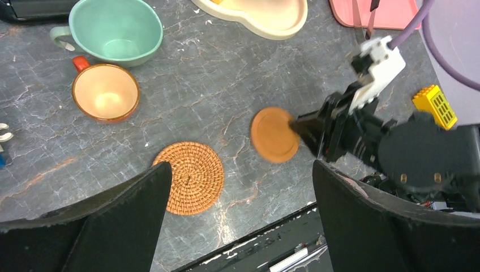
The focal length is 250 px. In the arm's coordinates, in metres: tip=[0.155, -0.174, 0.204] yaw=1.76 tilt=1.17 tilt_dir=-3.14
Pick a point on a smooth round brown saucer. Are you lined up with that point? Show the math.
Smooth round brown saucer: at (275, 141)
Where the gripper would land if it went straight down: (184, 184)
Error right in the picture ≈ 0.142 m
Error up in the picture ≈ 0.071 m
Picture right, in the arm's axes = (cos(yaw), sin(yaw)) = (cos(1.76), sin(1.76)) = (-0.188, 0.982)
Picture up, in the arm's axes = (-sin(yaw), cos(yaw)) = (-0.982, -0.188)
Move = error right × picture right + error up × picture up = 0.142 × (-0.188, 0.982) + 0.071 × (-0.982, -0.188) = (-0.096, 0.126) m
Goal = tip + move = (0.155, -0.174) + (-0.096, 0.126) = (0.059, -0.048) m
Length of the move = √((-0.096)² + 0.126²) = 0.158 m
Lined up (within 0.02 m)? 0.158 ≥ 0.02, so no
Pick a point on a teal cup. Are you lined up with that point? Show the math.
Teal cup: at (114, 28)
Where the gripper would land if it went straight down: (184, 184)
Error right in the picture ≈ -0.102 m
Error up in the picture ≈ 0.194 m
Picture right, in the arm's axes = (cos(yaw), sin(yaw)) = (cos(1.76), sin(1.76)) = (-0.188, 0.982)
Picture up, in the arm's axes = (-sin(yaw), cos(yaw)) = (-0.982, -0.188)
Move = error right × picture right + error up × picture up = -0.102 × (-0.188, 0.982) + 0.194 × (-0.982, -0.188) = (-0.171, -0.137) m
Goal = tip + move = (0.155, -0.174) + (-0.171, -0.137) = (-0.016, -0.311) m
Length of the move = √((-0.171)² + (-0.137)²) = 0.219 m
Lined up (within 0.02 m)? 0.219 ≥ 0.02, so no
